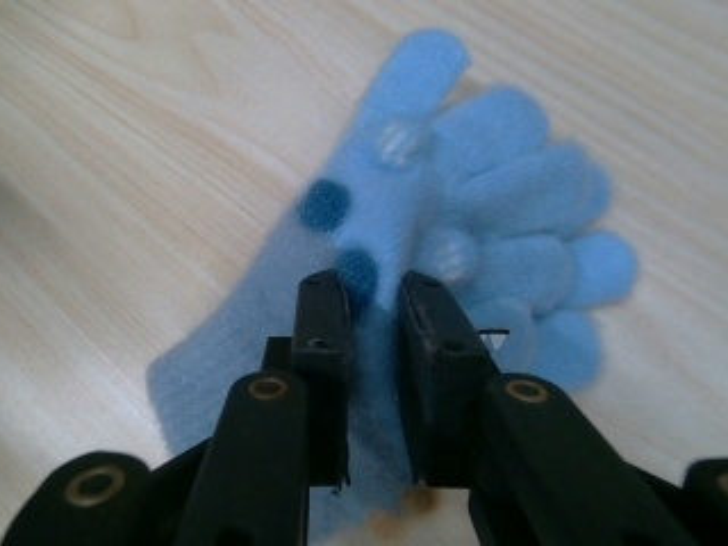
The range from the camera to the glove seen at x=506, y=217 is 9.8 cm.
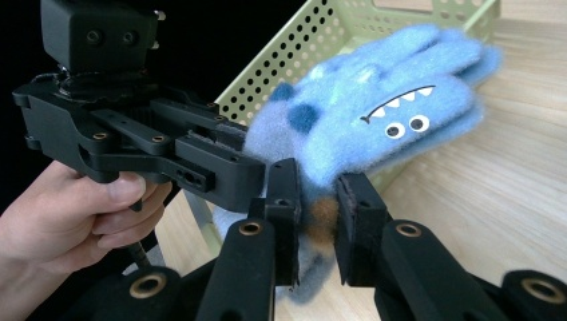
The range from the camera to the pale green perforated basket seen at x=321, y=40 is 38.1 cm.
